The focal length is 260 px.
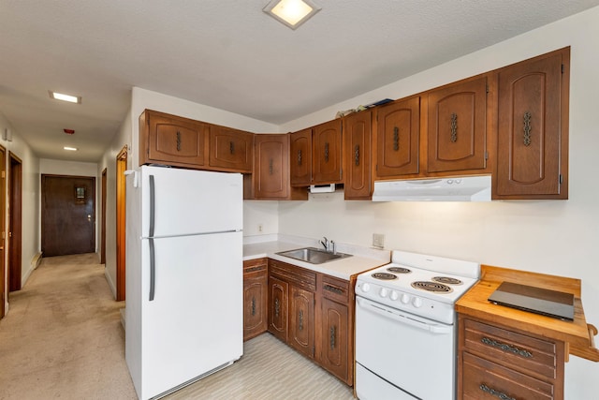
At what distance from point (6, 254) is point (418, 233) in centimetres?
492

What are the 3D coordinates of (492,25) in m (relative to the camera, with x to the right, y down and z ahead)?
(1.19, -1.07, 1.60)

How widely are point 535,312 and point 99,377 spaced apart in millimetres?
3114

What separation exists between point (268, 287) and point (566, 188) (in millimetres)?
2476

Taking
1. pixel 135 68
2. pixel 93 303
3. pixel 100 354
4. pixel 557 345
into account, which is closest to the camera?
pixel 557 345

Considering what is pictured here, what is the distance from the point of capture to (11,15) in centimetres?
148

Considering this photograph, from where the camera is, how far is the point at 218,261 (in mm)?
2232

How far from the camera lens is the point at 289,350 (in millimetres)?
2568

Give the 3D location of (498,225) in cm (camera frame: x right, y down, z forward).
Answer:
(137, 17, 180)

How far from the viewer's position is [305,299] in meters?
2.39

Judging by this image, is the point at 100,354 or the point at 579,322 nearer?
the point at 579,322

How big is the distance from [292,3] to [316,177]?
1.57 metres

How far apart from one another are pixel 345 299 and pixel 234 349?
115 cm

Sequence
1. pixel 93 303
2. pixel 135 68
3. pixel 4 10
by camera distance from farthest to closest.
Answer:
pixel 93 303 → pixel 135 68 → pixel 4 10

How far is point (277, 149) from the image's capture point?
9.94ft

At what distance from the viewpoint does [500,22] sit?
5.12ft

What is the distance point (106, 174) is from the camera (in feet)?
16.6

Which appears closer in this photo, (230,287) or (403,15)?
(403,15)

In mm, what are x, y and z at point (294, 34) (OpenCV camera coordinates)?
(-33, -1064, 1672)

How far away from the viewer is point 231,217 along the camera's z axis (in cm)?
233

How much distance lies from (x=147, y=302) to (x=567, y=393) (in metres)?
2.71

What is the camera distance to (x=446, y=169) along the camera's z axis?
176 centimetres

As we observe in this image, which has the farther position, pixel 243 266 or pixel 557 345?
pixel 243 266
